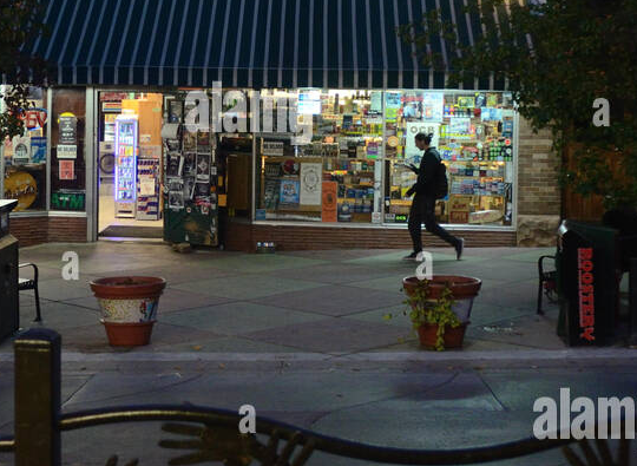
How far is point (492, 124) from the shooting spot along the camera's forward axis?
62.6 ft

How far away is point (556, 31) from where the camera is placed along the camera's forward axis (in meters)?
12.4

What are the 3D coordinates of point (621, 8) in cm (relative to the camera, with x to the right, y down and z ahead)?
(295, -220, 1206)

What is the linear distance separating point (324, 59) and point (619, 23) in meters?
5.69

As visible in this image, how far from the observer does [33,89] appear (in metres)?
19.0

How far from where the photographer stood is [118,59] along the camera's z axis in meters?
16.8

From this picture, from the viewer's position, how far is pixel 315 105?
19106 mm

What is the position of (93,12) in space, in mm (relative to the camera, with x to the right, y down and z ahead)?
(-3296, -3234, 17665)

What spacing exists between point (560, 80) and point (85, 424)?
32.8ft

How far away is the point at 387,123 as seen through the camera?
1912 cm

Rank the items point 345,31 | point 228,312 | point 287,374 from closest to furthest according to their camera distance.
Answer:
point 287,374 → point 228,312 → point 345,31

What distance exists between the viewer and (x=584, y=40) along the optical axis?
12.1 m

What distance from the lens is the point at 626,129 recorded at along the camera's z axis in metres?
12.2

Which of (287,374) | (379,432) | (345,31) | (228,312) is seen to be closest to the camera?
(379,432)

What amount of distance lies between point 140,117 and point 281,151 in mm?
2473

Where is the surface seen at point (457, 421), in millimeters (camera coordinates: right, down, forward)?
(1059, 1446, 9579)

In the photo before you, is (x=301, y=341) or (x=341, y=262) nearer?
(x=301, y=341)

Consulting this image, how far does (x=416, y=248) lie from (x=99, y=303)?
6.12m

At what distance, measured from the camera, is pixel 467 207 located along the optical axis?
758 inches

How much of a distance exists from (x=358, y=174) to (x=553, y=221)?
10.2 feet

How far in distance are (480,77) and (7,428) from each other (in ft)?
23.6

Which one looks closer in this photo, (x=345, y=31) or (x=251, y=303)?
(x=251, y=303)

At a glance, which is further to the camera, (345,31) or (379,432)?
(345,31)
